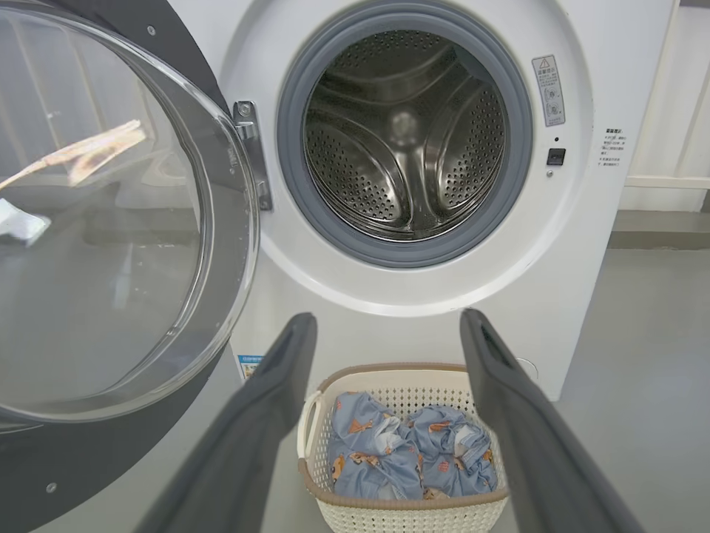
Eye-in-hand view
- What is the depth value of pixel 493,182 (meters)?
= 0.493
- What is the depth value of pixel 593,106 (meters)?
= 0.403
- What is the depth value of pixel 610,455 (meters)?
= 0.553
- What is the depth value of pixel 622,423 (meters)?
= 0.603
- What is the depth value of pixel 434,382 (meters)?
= 0.602
